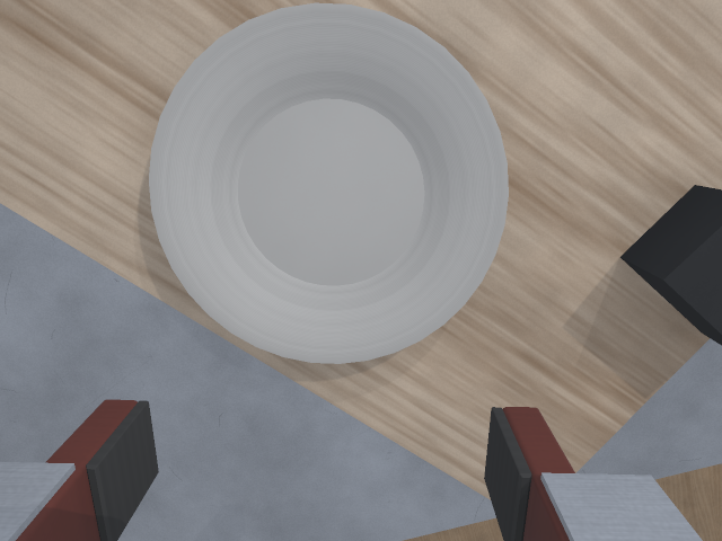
Prompt: If you want to line up with the surface at (697, 6), is it a left or a right move? Return JSON.
Response: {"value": "right"}

Prompt: Looking at the fingertips, which is closer: the surface at (702, 87) or the plate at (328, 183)? Return JSON.
Response: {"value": "plate"}

Prompt: What's the horizontal offset of the surface at (619, 86) from the tool tip in this view? Give it in meters. Roughly is fine. Return JSON. Use signs: + is right.
Response: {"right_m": 0.11}

